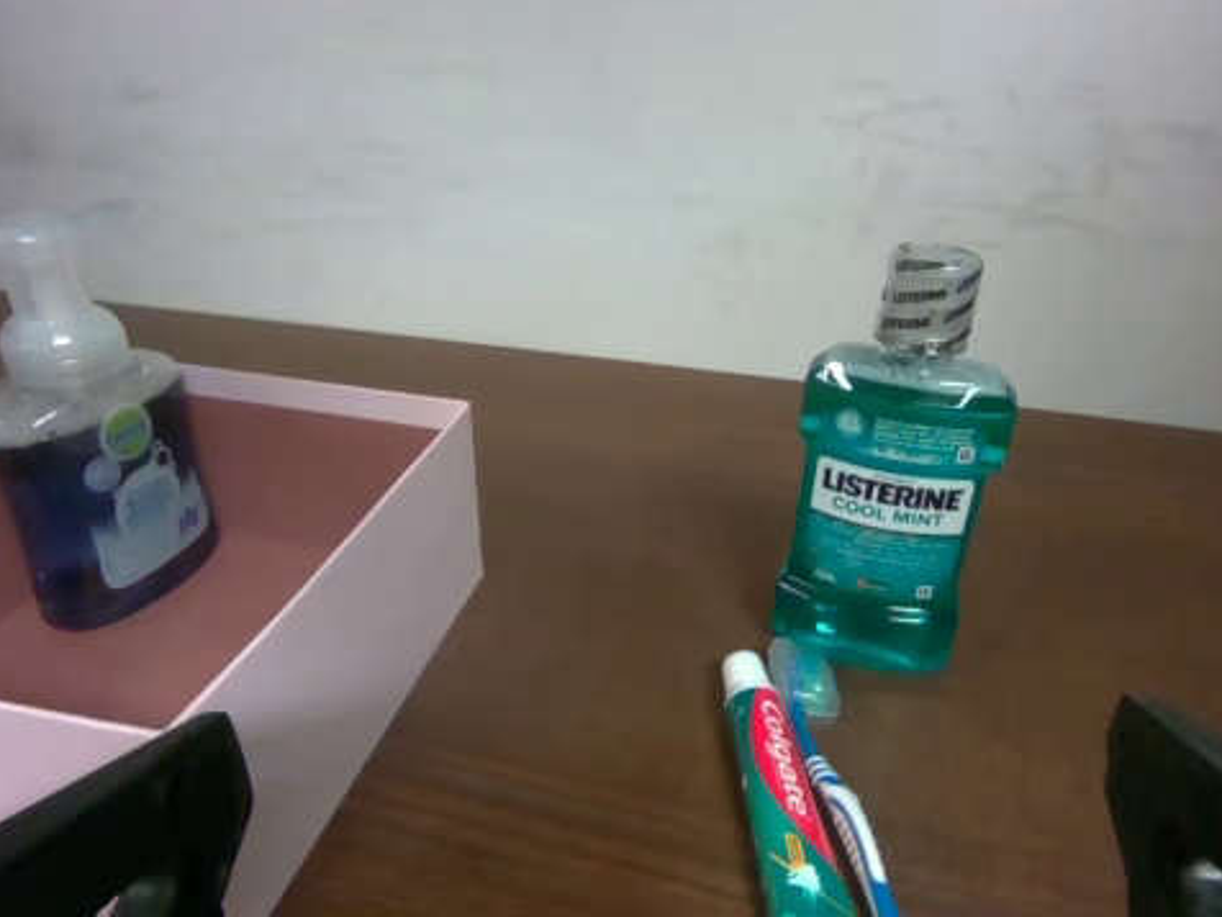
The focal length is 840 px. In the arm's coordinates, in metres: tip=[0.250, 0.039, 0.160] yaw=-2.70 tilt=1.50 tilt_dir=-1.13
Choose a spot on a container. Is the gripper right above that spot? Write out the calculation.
Container: pixel (358, 622)
Going straight down, the gripper lands: below the picture
Gap right in the picture ≈ -0.092 m
Gap up in the picture ≈ 0.151 m
Picture right, in the arm's axes = (cos(yaw), sin(yaw)) = (cos(-2.70), sin(-2.70)) = (-0.904, -0.427)
Picture up, in the arm's axes = (-sin(yaw), cos(yaw)) = (0.427, -0.904)
Move = gap right · picture right + gap up · picture up = -0.092 · (-0.904, -0.427) + 0.151 · (0.427, -0.904) = (0.148, -0.097) m
Target = tip + move = (0.250, 0.039) + (0.148, -0.097) = (0.398, -0.058) m
Length of the move = √(0.148² + (-0.097)²) = 0.177 m
Lined up (within 0.02 m)? 0.177 ≥ 0.02, so no
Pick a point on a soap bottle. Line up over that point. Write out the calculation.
Soap bottle: pixel (93, 481)
Going straight down, the gripper lands: below the picture
Gap right in the picture ≈ -0.219 m
Gap up in the picture ≈ 0.217 m
Picture right, in the arm's axes = (cos(yaw), sin(yaw)) = (cos(-2.70), sin(-2.70)) = (-0.904, -0.427)
Picture up, in the arm's axes = (-sin(yaw), cos(yaw)) = (0.427, -0.904)
Move = gap right · picture right + gap up · picture up = -0.219 · (-0.904, -0.427) + 0.217 · (0.427, -0.904) = (0.291, -0.103) m
Target = tip + move = (0.250, 0.039) + (0.291, -0.103) = (0.541, -0.064) m
Length of the move = √(0.291² + (-0.103)²) = 0.309 m
Lined up to begin with (within 0.02 m)? 0.309 ≥ 0.02, so no
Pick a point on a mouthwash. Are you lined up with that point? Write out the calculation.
Mouthwash: pixel (889, 517)
Going straight down, the gripper lands: below the picture
Gap right in the picture ≈ 0.097 m
Gap up in the picture ≈ 0.202 m
Picture right, in the arm's axes = (cos(yaw), sin(yaw)) = (cos(-2.70), sin(-2.70)) = (-0.904, -0.427)
Picture up, in the arm's axes = (-sin(yaw), cos(yaw)) = (0.427, -0.904)
Move = gap right · picture right + gap up · picture up = 0.097 · (-0.904, -0.427) + 0.202 · (0.427, -0.904) = (-0.001, -0.224) m
Target = tip + move = (0.250, 0.039) + (-0.001, -0.224) = (0.249, -0.185) m
Length of the move = √((-0.001)² + (-0.224)²) = 0.224 m
Lined up (within 0.02 m)? 0.224 ≥ 0.02, so no
